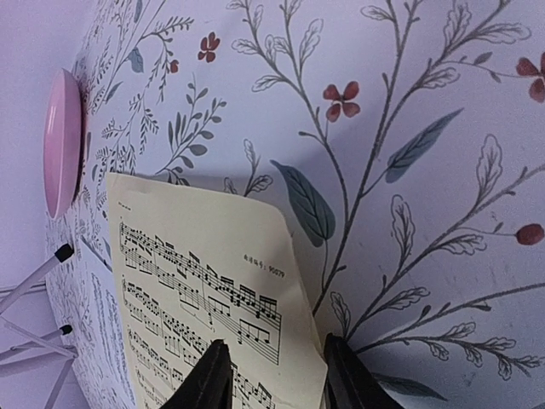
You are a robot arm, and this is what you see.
Operator: Camera-to-point <299, 372> range in cm? Roughly is fine.
Robot: 10 cm
Operator: Report the depth value at point <379, 305>. Answer in cm. Roughly is fine.
Robot: 8 cm
Operator: How far from the camera would you say point <77, 321> is in cm? Roughly is fine.
Robot: 40 cm
Operator: Report the depth value at point <336, 159>. Answer in cm. Roughly is fine.
Robot: 9 cm
Operator: What's the distance to point <318, 399> from the camera position in cm? Roughly is fine.
Robot: 10 cm
Operator: the camera and point <71, 183> more than 40 cm apart? (yes/no)
Robot: no
Operator: Find the real distance, not the image one, between point <77, 321> and point <318, 399>. Answer in cm. Roughly is fine.
Robot: 49 cm
